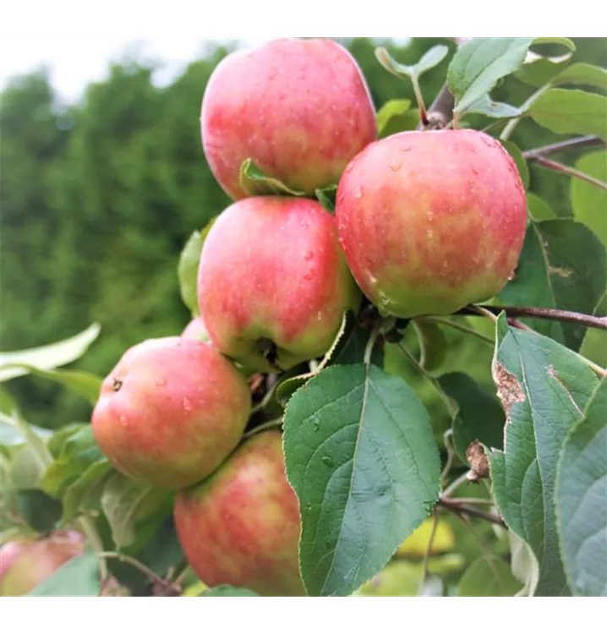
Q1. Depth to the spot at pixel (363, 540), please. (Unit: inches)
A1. Around 15.1 inches.

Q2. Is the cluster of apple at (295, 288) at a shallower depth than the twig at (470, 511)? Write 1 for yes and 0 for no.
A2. 1

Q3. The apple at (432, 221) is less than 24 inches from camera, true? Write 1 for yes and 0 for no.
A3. 1

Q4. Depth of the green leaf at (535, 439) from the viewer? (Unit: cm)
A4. That's 38.2 centimetres.

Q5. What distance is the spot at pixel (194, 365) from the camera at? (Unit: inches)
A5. It's 17.9 inches away.

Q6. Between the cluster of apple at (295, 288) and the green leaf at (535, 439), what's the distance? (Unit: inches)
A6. approx 4.1 inches

